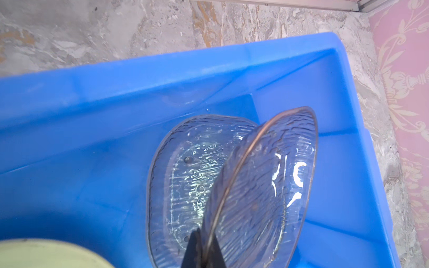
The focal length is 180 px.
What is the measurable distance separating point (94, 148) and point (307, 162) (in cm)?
17.8

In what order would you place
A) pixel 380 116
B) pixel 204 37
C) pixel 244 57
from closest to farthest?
pixel 244 57
pixel 204 37
pixel 380 116

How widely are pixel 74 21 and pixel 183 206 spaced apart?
0.17 metres

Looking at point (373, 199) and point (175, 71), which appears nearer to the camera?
point (175, 71)

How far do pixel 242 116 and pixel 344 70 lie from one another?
97 millimetres

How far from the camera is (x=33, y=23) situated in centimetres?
12.3

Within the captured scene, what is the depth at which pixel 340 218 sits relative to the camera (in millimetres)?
179

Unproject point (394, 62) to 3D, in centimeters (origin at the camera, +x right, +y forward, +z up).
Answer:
(45.3, 47.8, 16.9)

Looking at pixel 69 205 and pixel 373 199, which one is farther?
pixel 373 199

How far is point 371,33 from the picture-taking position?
1.634ft

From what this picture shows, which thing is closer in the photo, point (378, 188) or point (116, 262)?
point (116, 262)

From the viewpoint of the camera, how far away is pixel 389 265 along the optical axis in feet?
0.52

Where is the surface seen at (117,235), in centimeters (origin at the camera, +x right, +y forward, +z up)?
(-7.5, 12.9, -7.3)

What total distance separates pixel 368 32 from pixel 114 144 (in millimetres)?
581

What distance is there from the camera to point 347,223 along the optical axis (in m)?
0.17

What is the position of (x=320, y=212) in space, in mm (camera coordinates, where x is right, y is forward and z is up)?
(112, 193, -78)

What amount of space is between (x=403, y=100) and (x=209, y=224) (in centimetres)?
63.8

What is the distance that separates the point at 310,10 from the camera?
322mm

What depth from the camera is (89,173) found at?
0.12 meters

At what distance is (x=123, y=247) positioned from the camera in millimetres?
130

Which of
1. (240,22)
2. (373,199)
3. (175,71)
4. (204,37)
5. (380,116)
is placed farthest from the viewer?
(380,116)

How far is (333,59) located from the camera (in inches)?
5.79

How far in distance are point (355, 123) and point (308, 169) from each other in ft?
0.16
